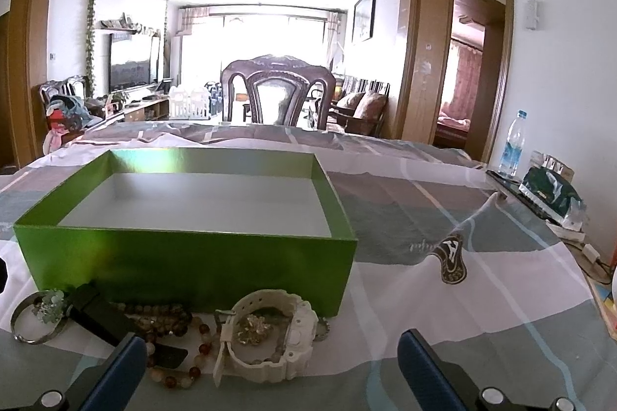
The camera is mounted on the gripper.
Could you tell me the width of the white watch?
approximately 58 mm
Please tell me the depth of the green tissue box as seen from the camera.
approximately 195 mm
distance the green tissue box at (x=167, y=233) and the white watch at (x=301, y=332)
approximately 109 mm
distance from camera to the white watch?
approximately 184 mm
